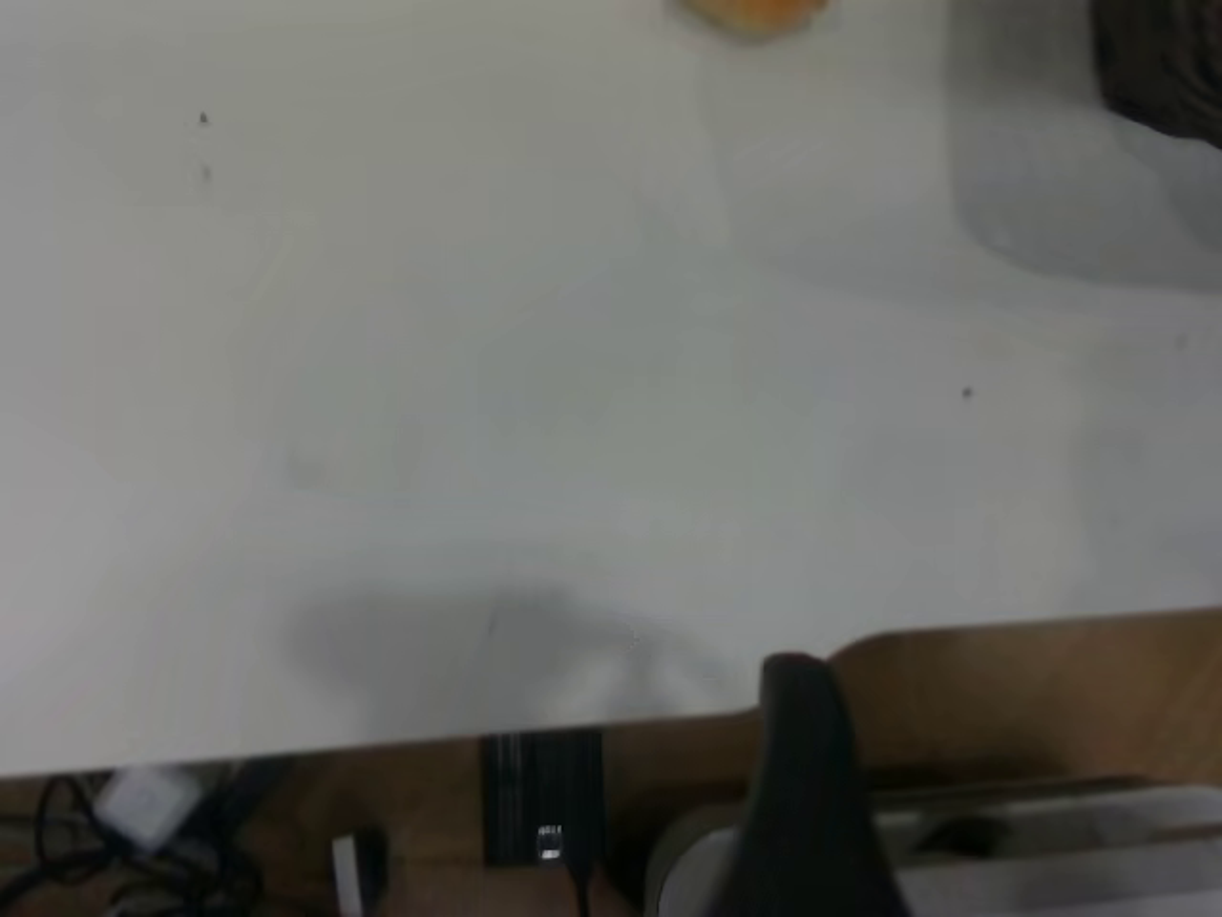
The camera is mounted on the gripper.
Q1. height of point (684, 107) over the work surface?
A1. 0 mm

